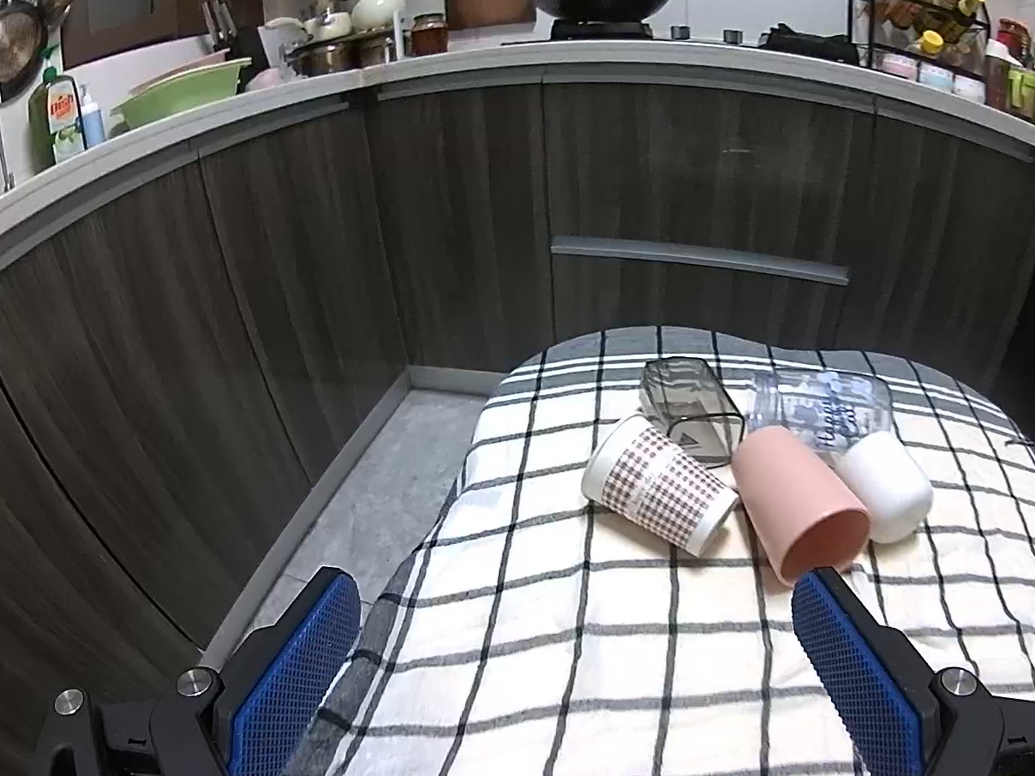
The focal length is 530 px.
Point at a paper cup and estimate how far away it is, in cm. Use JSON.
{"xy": [641, 476], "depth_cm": 34.3}
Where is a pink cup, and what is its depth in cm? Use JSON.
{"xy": [807, 519], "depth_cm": 29.6}
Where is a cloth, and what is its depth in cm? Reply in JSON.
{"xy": [579, 735], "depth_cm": 25.7}
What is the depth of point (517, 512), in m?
0.391
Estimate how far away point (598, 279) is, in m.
1.032
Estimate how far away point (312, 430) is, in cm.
93.6
